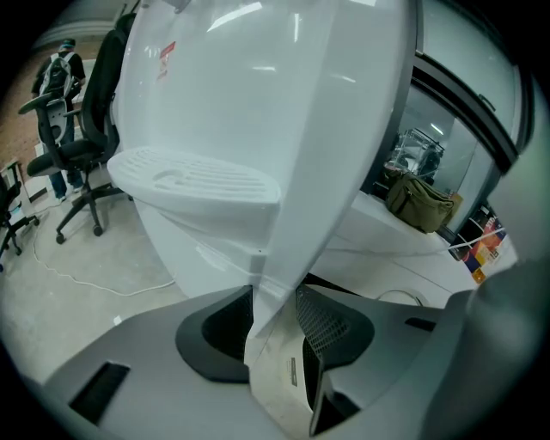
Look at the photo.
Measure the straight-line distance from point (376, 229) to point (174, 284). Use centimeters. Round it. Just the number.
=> 69
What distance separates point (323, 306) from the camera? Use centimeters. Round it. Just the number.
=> 7
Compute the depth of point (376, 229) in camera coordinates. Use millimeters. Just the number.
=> 307
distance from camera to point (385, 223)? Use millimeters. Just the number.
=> 293
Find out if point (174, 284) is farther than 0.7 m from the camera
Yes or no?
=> No.
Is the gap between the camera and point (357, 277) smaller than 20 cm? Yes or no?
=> No.
